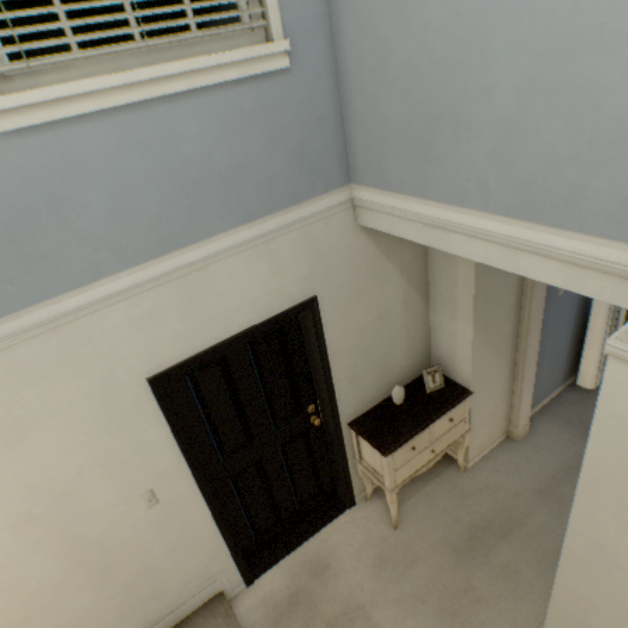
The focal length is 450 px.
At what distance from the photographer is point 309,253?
8.92ft

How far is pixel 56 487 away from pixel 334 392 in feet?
5.89

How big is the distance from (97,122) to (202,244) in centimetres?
69

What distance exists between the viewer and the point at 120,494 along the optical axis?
8.37 ft

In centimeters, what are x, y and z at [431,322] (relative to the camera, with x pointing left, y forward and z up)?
(-96, 364, -7)

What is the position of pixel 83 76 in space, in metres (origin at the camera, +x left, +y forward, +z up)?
(0.93, 1.84, 0.96)

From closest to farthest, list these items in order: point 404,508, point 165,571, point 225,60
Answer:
point 225,60
point 165,571
point 404,508

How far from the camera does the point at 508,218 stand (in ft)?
6.29

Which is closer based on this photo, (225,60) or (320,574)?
(225,60)

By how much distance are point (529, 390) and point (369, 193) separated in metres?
2.53

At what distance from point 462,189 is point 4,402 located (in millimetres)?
2294

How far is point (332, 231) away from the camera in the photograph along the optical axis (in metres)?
2.75

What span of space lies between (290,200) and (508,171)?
1152 mm

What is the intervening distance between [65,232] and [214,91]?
0.92m

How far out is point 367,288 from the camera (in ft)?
10.2

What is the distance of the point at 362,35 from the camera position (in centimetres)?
216

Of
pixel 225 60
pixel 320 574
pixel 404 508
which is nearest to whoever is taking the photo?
pixel 225 60

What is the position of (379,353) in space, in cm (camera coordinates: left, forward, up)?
(-51, 343, -30)

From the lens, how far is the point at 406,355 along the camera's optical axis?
3630mm

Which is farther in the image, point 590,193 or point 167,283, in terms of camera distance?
point 167,283

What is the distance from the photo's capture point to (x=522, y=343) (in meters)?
3.68

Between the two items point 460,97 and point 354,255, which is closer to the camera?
point 460,97

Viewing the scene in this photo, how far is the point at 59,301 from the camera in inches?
79.6
